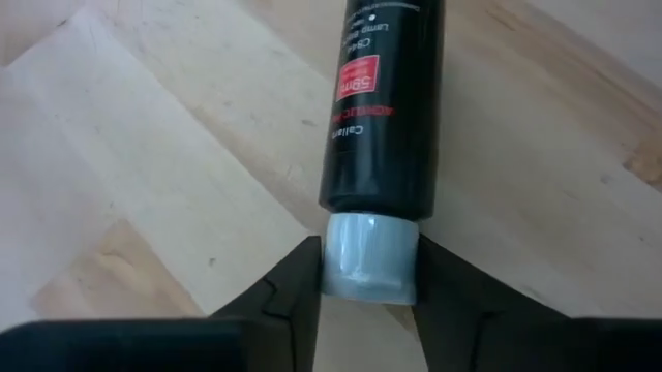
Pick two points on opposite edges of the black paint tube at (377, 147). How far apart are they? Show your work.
Actual span ≈ 3.1 cm
Opposite edges: (327, 143), (436, 153)
Apparent span = √((436 - 327)² + (153 - 143)²) = 109 px
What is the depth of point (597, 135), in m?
0.116
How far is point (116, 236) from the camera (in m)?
0.121
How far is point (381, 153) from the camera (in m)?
0.087
